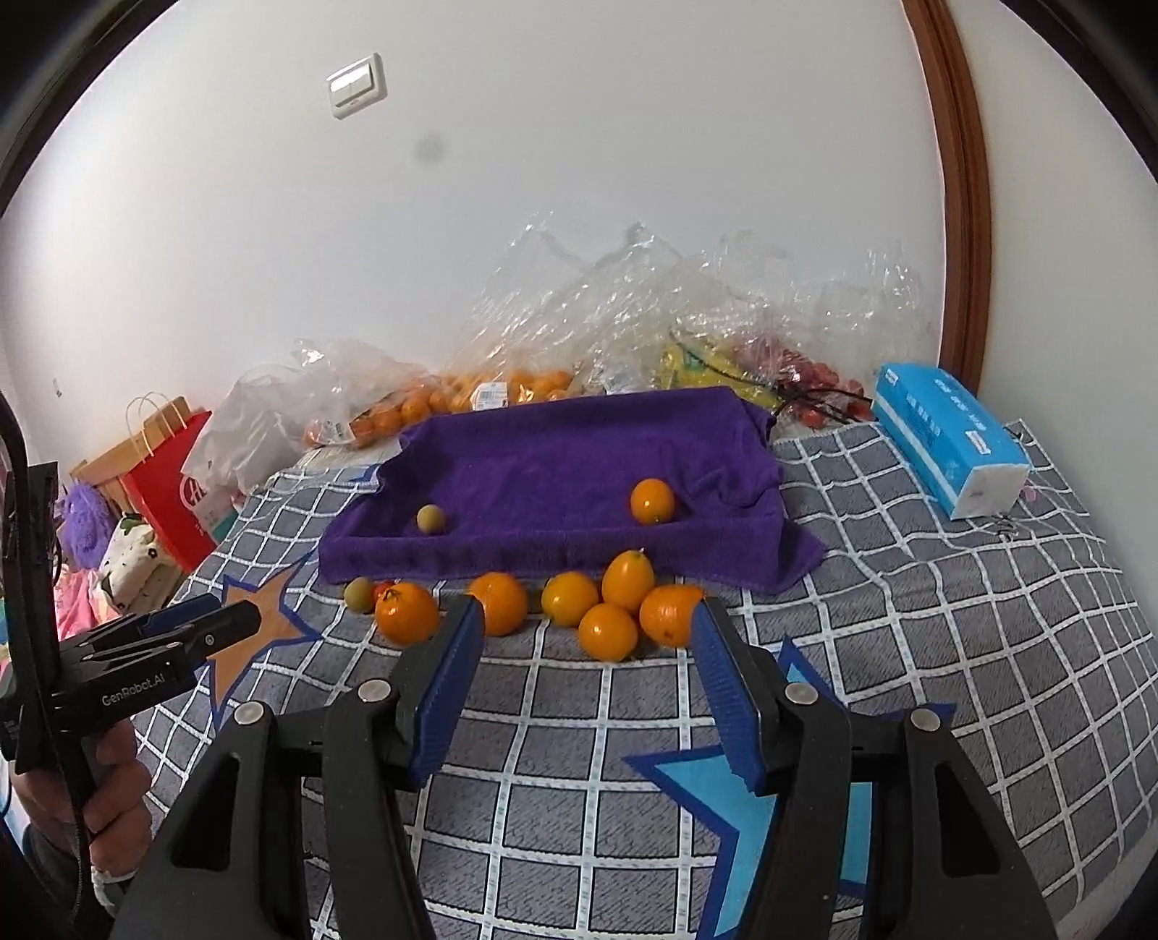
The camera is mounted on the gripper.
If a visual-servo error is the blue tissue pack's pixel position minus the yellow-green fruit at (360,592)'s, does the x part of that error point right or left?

right

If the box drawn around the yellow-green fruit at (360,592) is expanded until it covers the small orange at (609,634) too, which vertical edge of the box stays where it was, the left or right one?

left

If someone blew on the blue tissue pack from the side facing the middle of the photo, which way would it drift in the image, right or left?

right

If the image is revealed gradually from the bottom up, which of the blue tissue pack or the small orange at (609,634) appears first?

the small orange

